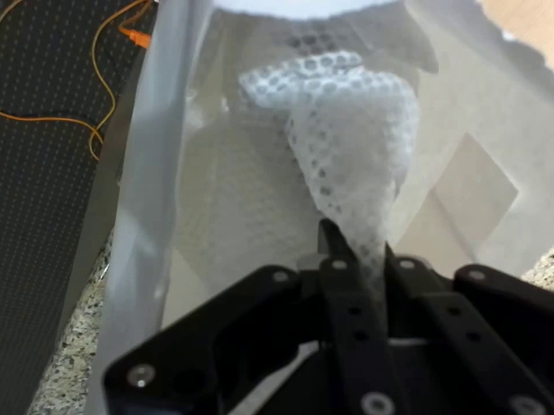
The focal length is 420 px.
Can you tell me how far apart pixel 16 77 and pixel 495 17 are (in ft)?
3.925

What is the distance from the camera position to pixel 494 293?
114 millimetres

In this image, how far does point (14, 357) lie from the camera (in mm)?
1887

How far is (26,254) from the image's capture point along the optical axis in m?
1.537

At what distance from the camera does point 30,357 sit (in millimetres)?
1908

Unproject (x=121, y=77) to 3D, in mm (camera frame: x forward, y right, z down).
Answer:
(1207, -444, -372)

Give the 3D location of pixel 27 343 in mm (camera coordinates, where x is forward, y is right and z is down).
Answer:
(1846, -1090, 594)

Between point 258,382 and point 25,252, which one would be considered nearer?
point 258,382

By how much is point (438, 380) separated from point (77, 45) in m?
1.286

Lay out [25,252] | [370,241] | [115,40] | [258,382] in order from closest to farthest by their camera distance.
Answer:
[258,382] < [370,241] < [115,40] < [25,252]

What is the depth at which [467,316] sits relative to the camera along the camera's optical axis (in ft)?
0.317

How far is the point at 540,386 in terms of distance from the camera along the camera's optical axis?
74mm

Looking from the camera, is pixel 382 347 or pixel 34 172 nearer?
pixel 382 347

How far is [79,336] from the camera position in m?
0.478

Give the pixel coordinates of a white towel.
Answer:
(356, 143)

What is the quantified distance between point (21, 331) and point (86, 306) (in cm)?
164.9

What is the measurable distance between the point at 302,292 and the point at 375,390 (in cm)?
5.2

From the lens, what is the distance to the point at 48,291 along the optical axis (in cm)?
166.8
